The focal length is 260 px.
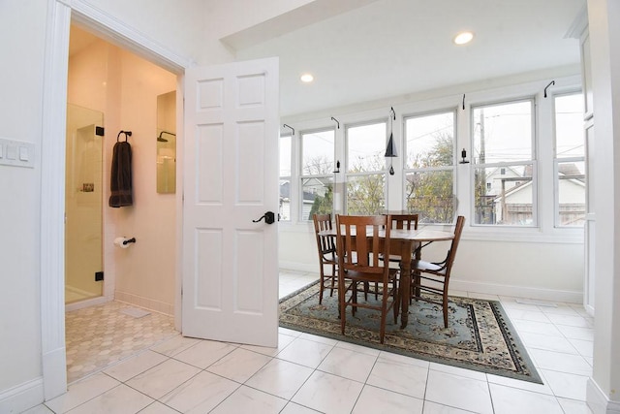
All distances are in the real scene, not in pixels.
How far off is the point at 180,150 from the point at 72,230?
5.98 feet

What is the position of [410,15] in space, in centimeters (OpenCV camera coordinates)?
(88, -168, 231)

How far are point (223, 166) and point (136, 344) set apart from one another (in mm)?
1535

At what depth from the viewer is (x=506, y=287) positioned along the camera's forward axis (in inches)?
128

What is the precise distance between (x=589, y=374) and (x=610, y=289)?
2.85 ft

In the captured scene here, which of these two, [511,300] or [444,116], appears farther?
[444,116]

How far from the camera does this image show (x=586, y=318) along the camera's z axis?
2537mm

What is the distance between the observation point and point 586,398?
1.44m

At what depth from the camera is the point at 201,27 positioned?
7.70 ft

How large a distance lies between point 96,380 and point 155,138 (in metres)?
2.08

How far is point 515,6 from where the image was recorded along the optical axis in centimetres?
218

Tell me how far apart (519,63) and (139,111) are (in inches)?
168

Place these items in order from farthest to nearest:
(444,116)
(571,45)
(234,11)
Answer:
(444,116) > (571,45) > (234,11)

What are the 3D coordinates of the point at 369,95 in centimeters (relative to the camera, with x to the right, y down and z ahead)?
(89, -166, 393)

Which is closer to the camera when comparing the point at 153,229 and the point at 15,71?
the point at 15,71

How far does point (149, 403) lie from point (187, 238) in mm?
1109

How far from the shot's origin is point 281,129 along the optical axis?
16.0ft

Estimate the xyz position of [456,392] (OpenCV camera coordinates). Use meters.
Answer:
(0.85, 1.07, 1.52)

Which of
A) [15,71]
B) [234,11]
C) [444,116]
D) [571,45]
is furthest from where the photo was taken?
[444,116]

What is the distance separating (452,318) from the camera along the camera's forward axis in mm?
2541

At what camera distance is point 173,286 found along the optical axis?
257 cm

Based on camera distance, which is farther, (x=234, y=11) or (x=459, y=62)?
(x=459, y=62)

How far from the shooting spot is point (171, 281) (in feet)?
8.47
